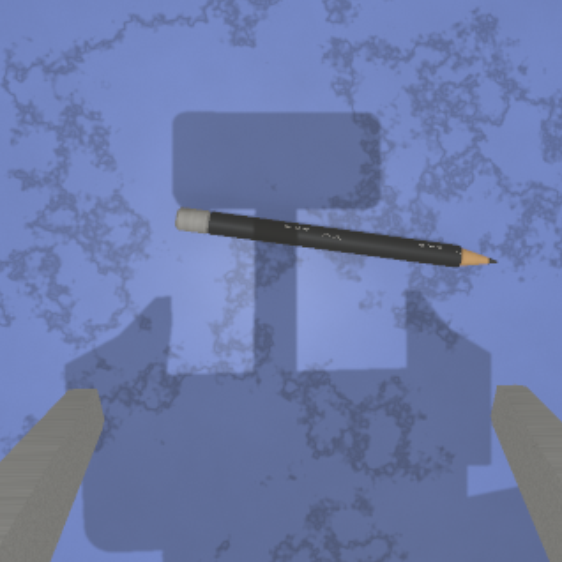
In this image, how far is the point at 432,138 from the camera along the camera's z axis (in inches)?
7.06

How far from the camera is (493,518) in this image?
19.8 centimetres

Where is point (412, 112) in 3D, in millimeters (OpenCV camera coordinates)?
(52, -67, 178)

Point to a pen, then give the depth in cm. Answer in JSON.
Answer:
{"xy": [326, 239], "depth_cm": 17.4}

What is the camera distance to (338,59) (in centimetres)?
17.5

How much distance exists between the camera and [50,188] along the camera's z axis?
179 millimetres

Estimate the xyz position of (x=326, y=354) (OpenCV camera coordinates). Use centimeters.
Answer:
(1.8, 2.7, 18.9)

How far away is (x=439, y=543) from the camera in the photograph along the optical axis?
7.82 inches

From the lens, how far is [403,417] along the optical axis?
0.631 ft

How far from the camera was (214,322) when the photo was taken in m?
0.186

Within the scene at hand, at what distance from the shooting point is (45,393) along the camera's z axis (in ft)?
0.617
